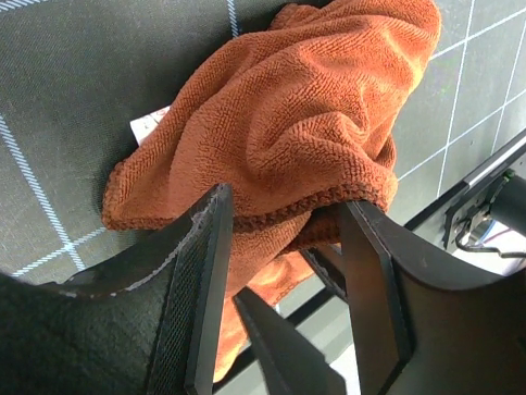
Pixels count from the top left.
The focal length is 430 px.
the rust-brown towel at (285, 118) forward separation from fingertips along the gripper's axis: 0.034m
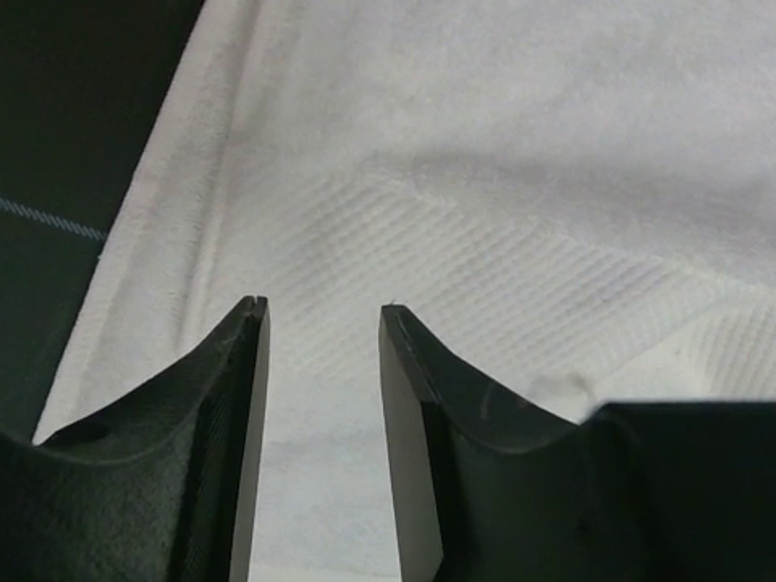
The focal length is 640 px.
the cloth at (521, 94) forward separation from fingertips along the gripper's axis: 0.096m
